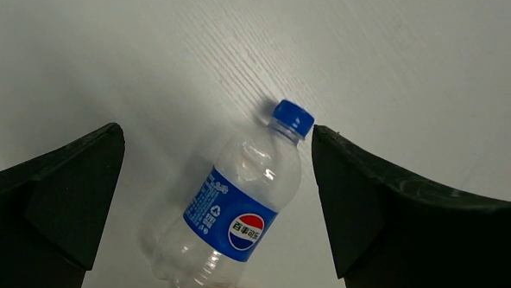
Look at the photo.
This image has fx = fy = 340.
Question: Is the target, the bottle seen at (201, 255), left or right of where the fingers are?
Answer: Left.

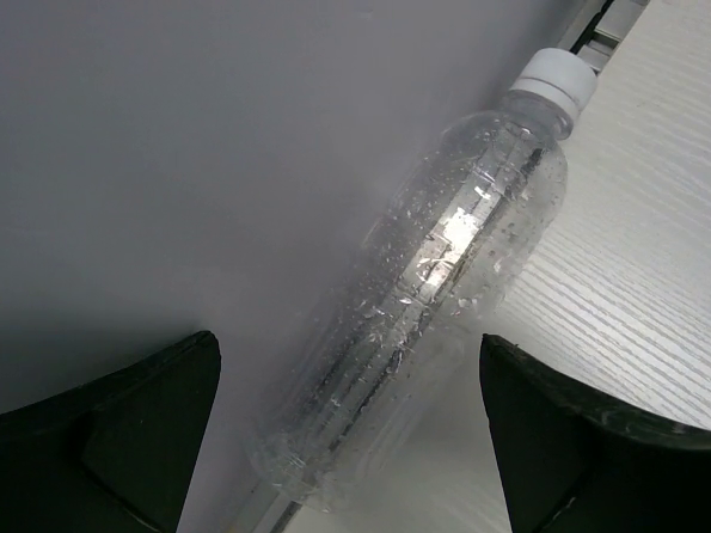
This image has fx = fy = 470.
Question: Is the target, the white cap, left or right of where the fingers are?
Answer: Right.

